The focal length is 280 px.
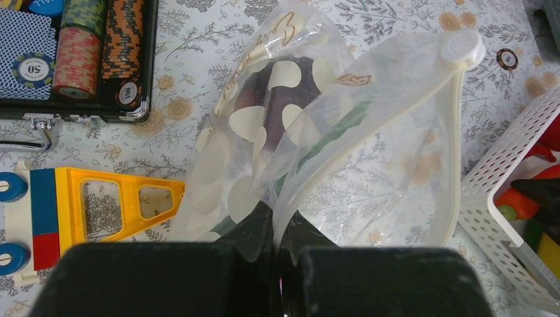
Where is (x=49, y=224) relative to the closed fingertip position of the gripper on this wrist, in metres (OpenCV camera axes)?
(-0.221, 0.042, 0.121)

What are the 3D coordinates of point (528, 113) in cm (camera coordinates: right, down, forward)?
(38.1, -7.4, 43.2)

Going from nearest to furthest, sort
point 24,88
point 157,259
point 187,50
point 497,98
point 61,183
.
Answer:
point 157,259 → point 61,183 → point 24,88 → point 187,50 → point 497,98

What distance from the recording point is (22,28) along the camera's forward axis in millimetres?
314

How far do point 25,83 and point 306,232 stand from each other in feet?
1.21

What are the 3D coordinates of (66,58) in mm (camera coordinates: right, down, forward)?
(-230, -110, 300)

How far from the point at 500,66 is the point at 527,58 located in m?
0.06

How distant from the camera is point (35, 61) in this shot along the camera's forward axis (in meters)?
0.31

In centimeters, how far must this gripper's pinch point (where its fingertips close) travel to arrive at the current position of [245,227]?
5.6

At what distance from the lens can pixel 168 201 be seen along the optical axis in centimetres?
33.2

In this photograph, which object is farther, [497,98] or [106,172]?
[497,98]

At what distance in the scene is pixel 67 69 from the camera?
298 millimetres

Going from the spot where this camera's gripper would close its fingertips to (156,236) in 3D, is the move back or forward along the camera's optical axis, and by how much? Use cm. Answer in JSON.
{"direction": "forward", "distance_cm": 17.4}

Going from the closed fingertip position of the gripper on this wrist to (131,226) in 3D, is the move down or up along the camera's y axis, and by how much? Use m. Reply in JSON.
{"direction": "down", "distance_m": 0.049}

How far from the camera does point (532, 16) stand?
507mm

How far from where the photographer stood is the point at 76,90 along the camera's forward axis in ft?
1.00

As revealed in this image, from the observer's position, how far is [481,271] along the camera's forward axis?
39.1cm

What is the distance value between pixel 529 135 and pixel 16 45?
0.62 meters

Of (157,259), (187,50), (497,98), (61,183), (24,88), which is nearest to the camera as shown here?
(157,259)

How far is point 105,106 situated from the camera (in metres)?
0.30

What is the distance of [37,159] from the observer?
316mm

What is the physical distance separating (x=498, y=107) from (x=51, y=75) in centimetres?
62.0

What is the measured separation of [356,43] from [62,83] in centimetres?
37.9

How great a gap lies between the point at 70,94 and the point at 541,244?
0.63 meters

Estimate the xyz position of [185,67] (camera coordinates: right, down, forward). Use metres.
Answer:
(-0.125, -0.122, 0.368)

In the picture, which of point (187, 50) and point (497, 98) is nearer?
point (187, 50)

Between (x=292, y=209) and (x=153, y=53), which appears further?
(x=153, y=53)
